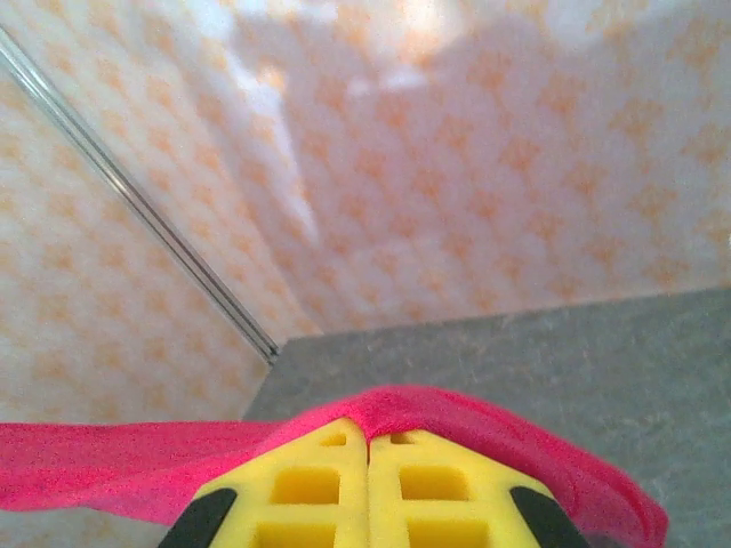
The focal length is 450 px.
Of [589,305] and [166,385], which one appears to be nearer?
[589,305]

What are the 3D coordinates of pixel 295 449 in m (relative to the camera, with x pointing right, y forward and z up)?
(-0.013, 0.076, -0.030)

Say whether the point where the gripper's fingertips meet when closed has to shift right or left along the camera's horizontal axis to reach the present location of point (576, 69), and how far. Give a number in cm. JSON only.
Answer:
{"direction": "right", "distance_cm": 24.5}

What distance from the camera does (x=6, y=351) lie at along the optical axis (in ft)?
2.257

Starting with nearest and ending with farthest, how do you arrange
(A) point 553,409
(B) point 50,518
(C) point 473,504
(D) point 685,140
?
(C) point 473,504
(D) point 685,140
(A) point 553,409
(B) point 50,518

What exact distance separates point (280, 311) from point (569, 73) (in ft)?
2.442

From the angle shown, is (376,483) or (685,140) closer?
(376,483)

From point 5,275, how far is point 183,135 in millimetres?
361

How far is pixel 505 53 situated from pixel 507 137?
4.32 inches

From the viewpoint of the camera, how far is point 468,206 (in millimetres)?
695

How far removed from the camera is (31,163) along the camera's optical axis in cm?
76.3

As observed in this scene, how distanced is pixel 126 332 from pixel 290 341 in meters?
0.362

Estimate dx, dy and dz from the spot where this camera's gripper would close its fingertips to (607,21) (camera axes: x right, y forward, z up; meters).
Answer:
(0.261, 0.395, 0.310)

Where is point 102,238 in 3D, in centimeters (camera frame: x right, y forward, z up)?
(-51.0, 84.3, 6.2)

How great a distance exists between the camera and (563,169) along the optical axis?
0.610 metres

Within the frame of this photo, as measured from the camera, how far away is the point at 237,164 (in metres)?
0.786

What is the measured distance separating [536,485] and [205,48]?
2.446 feet

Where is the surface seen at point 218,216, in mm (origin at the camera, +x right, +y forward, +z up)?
(-301, 886, 107)

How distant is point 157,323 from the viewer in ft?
2.972

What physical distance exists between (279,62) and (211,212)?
36.1 centimetres

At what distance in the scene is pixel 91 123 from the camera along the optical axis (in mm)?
824

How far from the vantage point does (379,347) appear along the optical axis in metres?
0.899

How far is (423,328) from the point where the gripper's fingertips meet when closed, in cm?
79.7

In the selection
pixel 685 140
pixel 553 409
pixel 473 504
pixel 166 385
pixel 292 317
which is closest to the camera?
pixel 473 504

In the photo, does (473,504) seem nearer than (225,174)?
Yes

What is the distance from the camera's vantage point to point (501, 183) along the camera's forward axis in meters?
0.653

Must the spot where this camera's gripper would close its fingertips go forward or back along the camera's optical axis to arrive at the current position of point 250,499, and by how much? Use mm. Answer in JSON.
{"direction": "back", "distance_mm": 32}
